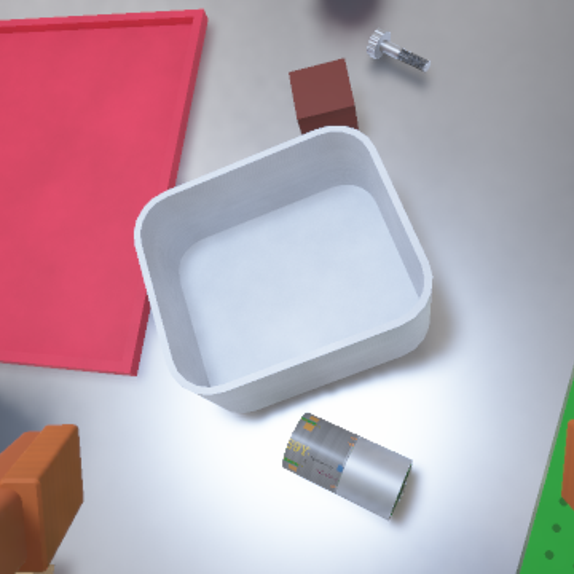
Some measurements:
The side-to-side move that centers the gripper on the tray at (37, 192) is 17.6 centimeters left.
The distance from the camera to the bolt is 41.6 centimeters.
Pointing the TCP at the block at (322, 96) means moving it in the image up.
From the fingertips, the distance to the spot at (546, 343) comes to 27.0 centimeters.
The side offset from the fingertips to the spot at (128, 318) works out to 10.0 centimeters left.
